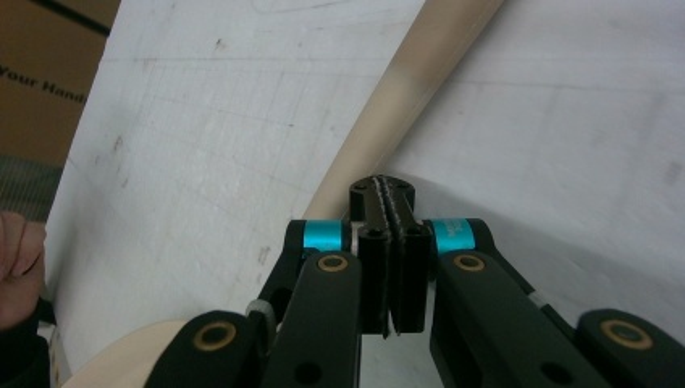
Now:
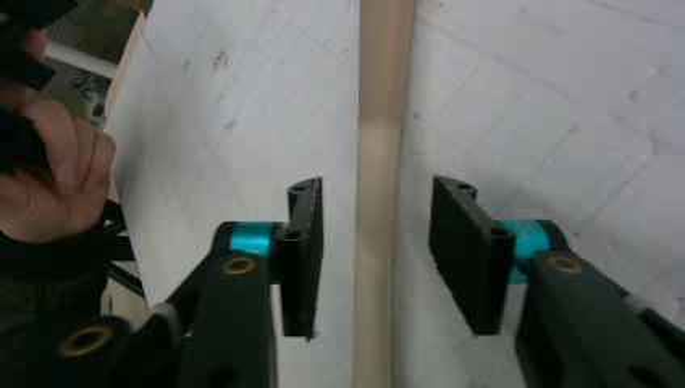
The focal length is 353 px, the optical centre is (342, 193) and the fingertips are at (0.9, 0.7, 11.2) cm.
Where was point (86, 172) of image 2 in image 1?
[14, 259]
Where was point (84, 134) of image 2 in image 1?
[11, 223]
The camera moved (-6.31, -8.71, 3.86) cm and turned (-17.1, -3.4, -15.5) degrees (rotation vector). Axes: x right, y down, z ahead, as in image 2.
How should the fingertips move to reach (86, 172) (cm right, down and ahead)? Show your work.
Match in image 1: (14, 259)
Lens distortion: small
Without the rotation = (14, 259) rotated by (17.1, 3.4, 15.5) degrees = (52, 68)
Shift in y = 68 − 172 = -104 px
Pixels from centre = 68 − 193 = -125 px
Depth = (focal length × move down − pixels from centre × move ahead) / shift = (353 × (-8.71) − (-125) × 3.86) / (-104) = (-3074.63 − (-482.5)) / (-104) = -2592.13 / (-104) = 24.9 cm
Right of the camera ≈ -18.3 cm
Down from the camera ≈ -1.5 cm
From the fingertips = (right, down, depth) − fingertips = (-18.3, -1.5, 24.9) − (0.9, 0.7, 11.2) = (-19.2, -2.2, 13.7) cm
If I closed now, would that point be between the fingertips? no
